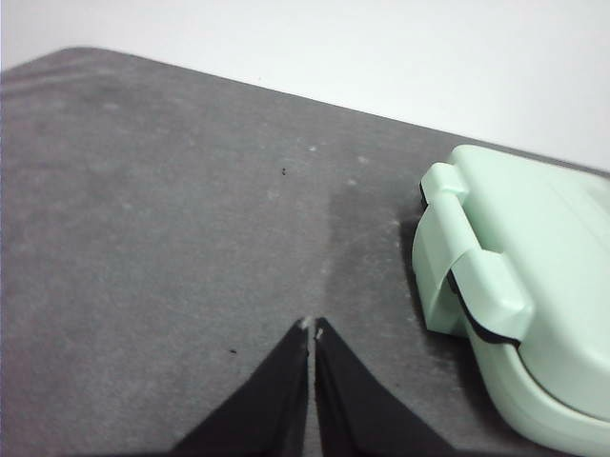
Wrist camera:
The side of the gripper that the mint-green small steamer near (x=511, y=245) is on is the right.
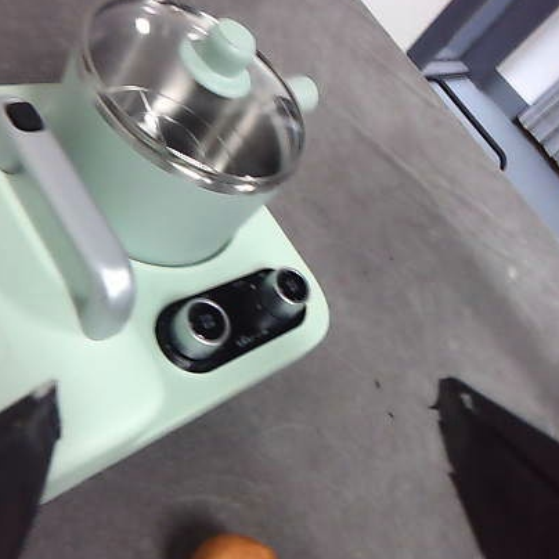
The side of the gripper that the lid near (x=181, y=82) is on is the left.
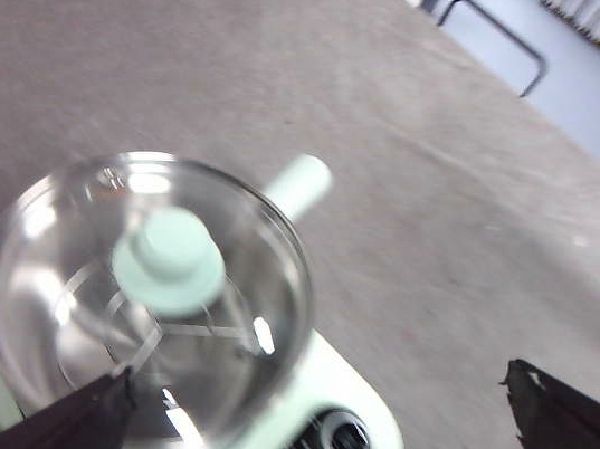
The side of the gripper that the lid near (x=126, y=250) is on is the left.
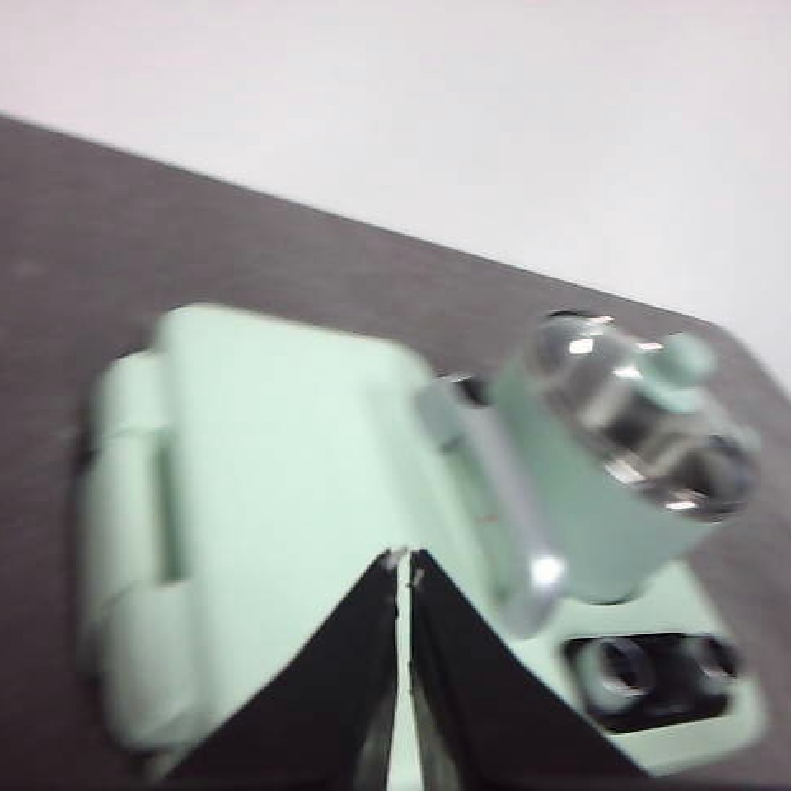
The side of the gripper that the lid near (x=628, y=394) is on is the right.
